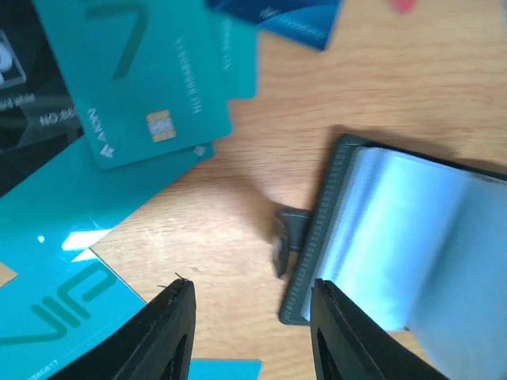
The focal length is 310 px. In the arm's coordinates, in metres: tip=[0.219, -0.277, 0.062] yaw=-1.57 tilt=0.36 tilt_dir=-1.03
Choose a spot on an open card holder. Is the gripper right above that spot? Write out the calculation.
Open card holder: pixel (412, 237)
Where the gripper would land: (219, 232)
Gap right in the image ≈ 0.095 m
Gap up in the image ≈ -0.007 m
Image right, in the arm's axes = (cos(yaw), sin(yaw)) = (cos(-1.57), sin(-1.57)) = (0.001, -1.000)
Image up, in the arm's axes = (-sin(yaw), cos(yaw)) = (1.000, 0.001)
Move = gap right × image right + gap up × image up = 0.095 × (0.001, -1.000) + (-0.007) × (1.000, 0.001) = (-0.007, -0.095) m
Goal = tip + move = (0.219, -0.277) + (-0.007, -0.095) = (0.212, -0.372) m
Length of the move = √((-0.007)² + (-0.095)²) = 0.095 m
Lined up (within 0.02 m)? 0.095 ≥ 0.02, so no
